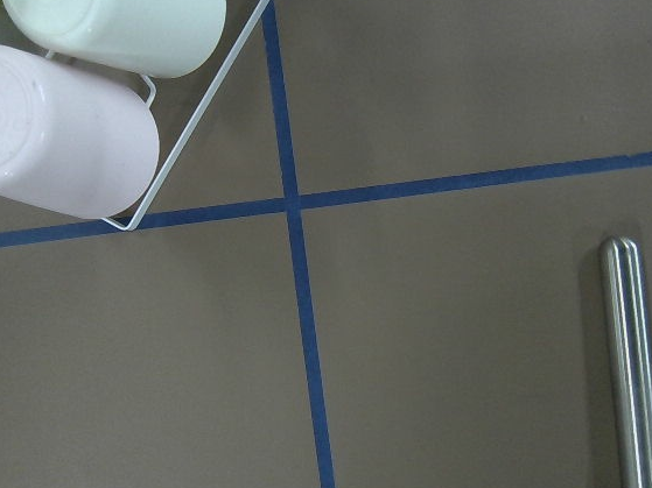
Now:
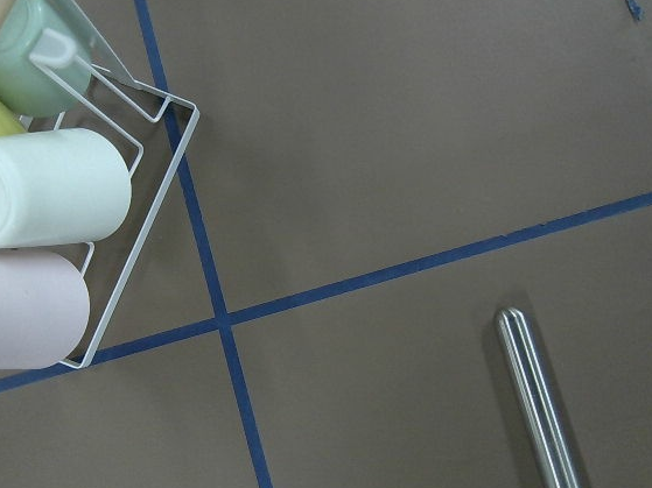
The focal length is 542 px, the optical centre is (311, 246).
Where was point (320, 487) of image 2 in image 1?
[373, 397]
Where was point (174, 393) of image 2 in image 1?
[227, 273]
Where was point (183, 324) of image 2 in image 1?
[247, 199]
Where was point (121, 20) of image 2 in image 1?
out of view
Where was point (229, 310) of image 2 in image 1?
[300, 192]
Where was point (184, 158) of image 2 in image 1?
[272, 3]
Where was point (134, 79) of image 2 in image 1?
out of view
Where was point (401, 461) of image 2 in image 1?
[466, 384]
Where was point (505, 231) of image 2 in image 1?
[631, 150]
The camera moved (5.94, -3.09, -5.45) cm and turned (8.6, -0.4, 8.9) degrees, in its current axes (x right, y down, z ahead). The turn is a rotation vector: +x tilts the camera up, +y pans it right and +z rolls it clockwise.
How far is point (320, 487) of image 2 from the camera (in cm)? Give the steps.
Same point in image 1: (373, 397)
Lens distortion: small
With the camera's turn undone = (373, 397) rotated by (-8.6, 0.4, -8.9) degrees = (411, 476)
Parallax in x = 411 - 320 = 91 px
Pixels from centre = 411 - 311 = 100 px
Depth = (focal length * move right - pixels from centre * move ahead) / parallax = (542 * 5.94 - 100 * (-5.45)) / 91 = (3219.48 - (-545)) / 91 = 3764.48 / 91 = 41.4 cm
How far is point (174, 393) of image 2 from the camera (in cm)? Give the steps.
Same point in image 1: (227, 273)
Lens distortion: small
With the camera's turn undone = (227, 273) rotated by (-8.6, 0.4, -8.9) degrees = (241, 368)
Parallax in x = 241 - 174 = 67 px
Pixels from centre = 241 - 311 = -70 px
Depth = (focal length * move right - pixels from centre * move ahead) / parallax = (542 * 5.94 - (-70) * (-5.45)) / 67 = (3219.48 - 381.5) / 67 = 2837.98 / 67 = 42.4 cm
